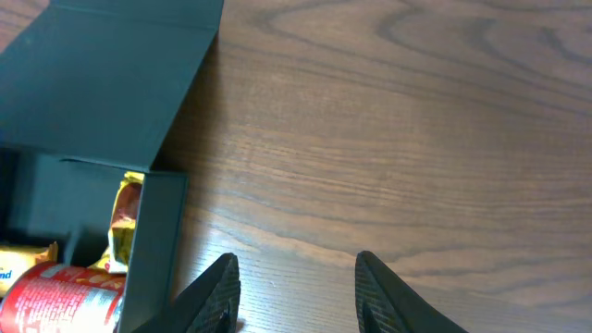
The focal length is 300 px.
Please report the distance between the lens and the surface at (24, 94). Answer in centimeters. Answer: 27.5 centimeters
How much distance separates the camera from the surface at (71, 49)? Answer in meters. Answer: 0.308 meters
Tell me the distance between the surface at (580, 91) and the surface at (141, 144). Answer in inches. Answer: 17.0 inches
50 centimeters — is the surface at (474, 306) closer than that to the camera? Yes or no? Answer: yes
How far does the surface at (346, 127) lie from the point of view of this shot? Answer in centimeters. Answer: 31.8 centimeters
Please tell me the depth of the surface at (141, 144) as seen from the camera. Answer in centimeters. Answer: 25.0 centimeters
